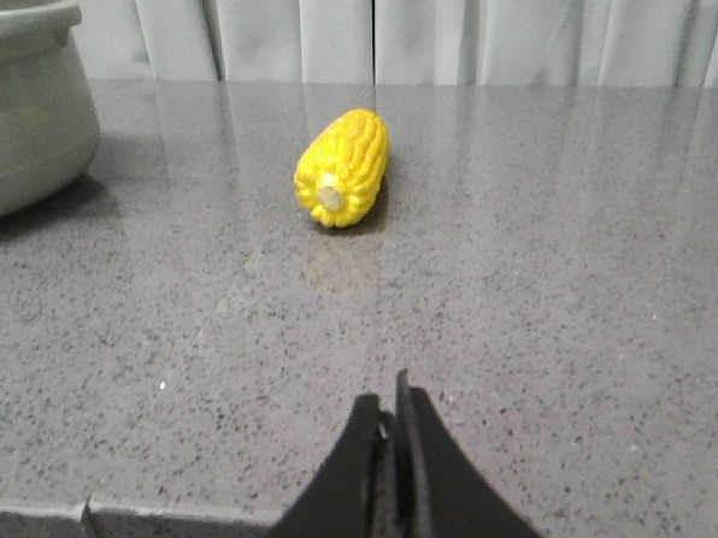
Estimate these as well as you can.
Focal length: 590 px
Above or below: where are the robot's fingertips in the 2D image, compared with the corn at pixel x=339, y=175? The robot's fingertips appear below the corn at pixel x=339, y=175 in the 2D image.
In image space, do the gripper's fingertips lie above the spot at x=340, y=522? Yes.
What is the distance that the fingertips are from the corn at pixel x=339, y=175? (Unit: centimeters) 24.6 cm in a straight line.
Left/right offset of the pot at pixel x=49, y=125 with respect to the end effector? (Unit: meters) About 0.207 m left, I think.
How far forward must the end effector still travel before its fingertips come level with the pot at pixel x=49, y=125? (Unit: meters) Close to 0.274 m.
